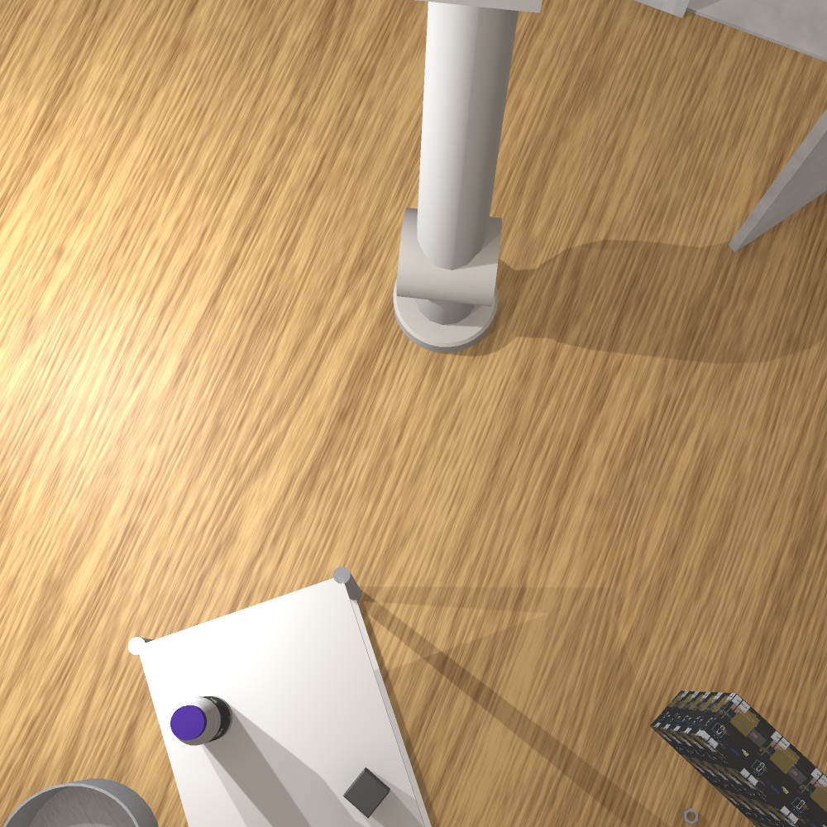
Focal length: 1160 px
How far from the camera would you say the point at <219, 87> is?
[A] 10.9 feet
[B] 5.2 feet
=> B
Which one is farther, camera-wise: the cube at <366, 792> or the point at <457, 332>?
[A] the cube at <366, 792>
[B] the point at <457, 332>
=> B
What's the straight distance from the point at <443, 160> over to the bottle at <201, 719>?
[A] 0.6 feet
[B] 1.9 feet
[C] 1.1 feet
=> B
